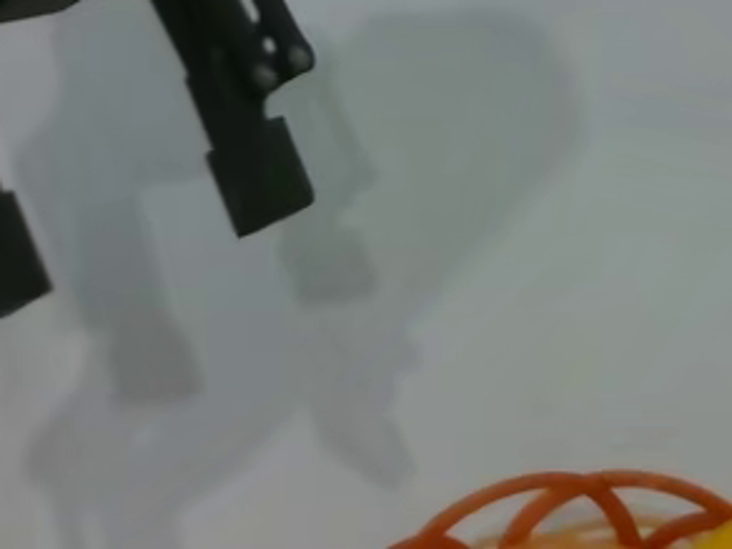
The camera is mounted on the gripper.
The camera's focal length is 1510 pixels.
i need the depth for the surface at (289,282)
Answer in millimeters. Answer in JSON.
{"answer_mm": 350}
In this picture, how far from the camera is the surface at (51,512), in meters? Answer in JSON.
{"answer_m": 0.319}
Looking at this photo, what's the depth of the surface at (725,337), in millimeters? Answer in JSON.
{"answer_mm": 345}
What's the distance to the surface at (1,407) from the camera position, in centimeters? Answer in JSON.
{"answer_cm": 33.2}
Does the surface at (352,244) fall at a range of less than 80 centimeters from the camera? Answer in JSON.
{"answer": true}
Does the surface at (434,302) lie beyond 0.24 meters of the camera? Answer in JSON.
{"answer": true}
